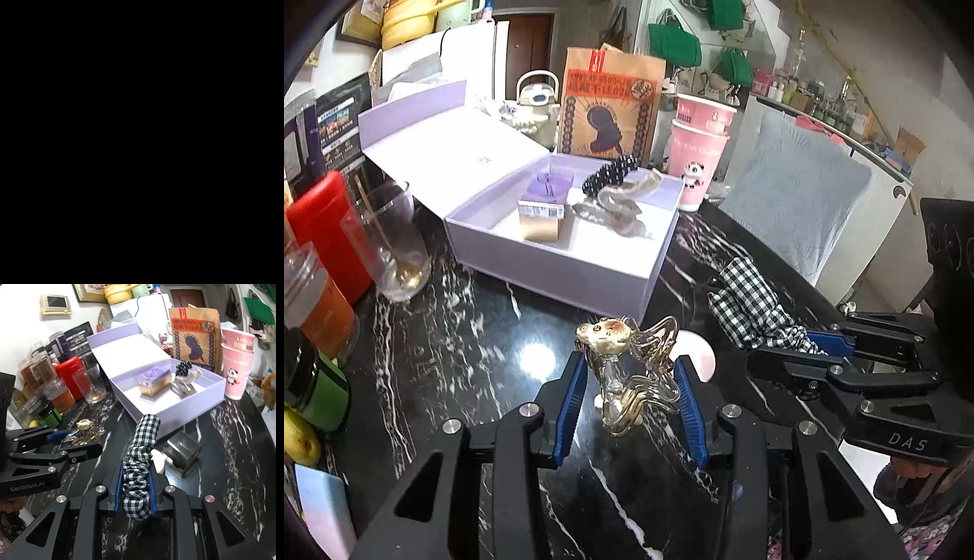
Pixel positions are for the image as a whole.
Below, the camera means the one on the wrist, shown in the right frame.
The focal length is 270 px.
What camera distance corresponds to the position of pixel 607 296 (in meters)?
0.222

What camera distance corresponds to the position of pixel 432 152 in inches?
9.68

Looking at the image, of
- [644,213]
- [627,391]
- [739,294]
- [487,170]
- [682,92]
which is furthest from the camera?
[682,92]

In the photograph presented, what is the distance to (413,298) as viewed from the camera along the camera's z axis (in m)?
0.218

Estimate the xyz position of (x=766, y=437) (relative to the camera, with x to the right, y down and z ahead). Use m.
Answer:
(0.041, 0.043, 0.062)

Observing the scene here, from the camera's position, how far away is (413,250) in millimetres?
202

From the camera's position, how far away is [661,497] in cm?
13.9

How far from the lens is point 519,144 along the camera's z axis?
0.339 m

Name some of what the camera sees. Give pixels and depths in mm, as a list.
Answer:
- black marble table (457, 344): 194 mm

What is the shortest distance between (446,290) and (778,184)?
92.4 cm

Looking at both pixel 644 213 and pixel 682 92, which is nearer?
pixel 644 213

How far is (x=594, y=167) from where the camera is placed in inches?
14.54

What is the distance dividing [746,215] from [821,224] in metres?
0.267

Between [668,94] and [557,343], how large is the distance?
222.2 cm

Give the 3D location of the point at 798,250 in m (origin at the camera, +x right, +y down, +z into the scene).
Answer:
(0.544, -0.130, 0.714)

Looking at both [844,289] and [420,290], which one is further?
[844,289]

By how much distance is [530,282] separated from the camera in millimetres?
242

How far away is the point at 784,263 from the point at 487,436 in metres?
0.403
